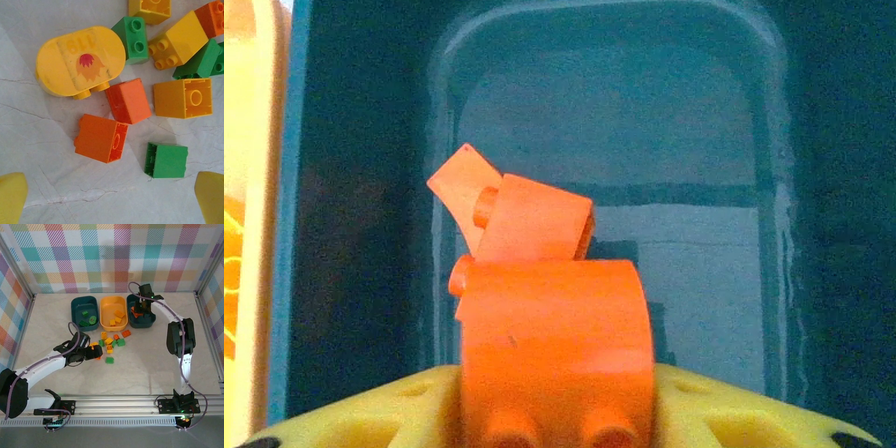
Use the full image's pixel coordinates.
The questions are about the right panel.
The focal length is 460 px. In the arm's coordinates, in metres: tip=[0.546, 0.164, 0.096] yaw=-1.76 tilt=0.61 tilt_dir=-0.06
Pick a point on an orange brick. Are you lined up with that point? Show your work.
Orange brick: at (554, 337)
Going straight down, the gripper lands at: (551, 388)
Gap right in the image ≈ 0.003 m
Gap up in the image ≈ 0.012 m
Image right, in the arm's axes = (cos(yaw), sin(yaw)) = (cos(-1.76), sin(-1.76)) = (-0.188, -0.982)
Image up, in the arm's axes = (-sin(yaw), cos(yaw)) = (0.982, -0.188)
Move = gap right · image right + gap up · image up = 0.003 · (-0.188, -0.982) + 0.012 · (0.982, -0.188) = (0.011, -0.005) m
Target = tip + move = (0.546, 0.164) + (0.011, -0.005) = (0.557, 0.159) m
Distance to move = √(0.011² + (-0.005)²) = 0.012 m
Lined up (within 0.02 m)? 0.012 < 0.02, so yes
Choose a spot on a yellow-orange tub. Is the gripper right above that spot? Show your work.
Yellow-orange tub: at (238, 113)
Going straight down, the gripper lands at: (551, 388)
Gap right in the image ≈ -0.140 m
Gap up in the image ≈ 0.095 m
Image right, in the arm's axes = (cos(yaw), sin(yaw)) = (cos(-1.76), sin(-1.76)) = (-0.188, -0.982)
Image up, in the arm's axes = (-sin(yaw), cos(yaw)) = (0.982, -0.188)
Move = gap right · image right + gap up · image up = -0.140 · (-0.188, -0.982) + 0.095 · (0.982, -0.188) = (0.120, 0.120) m
Target = tip + move = (0.546, 0.164) + (0.120, 0.120) = (0.666, 0.284) m
Distance to move = √(0.120² + 0.120²) = 0.170 m
Lined up (within 0.02 m)? 0.170 ≥ 0.02, so no
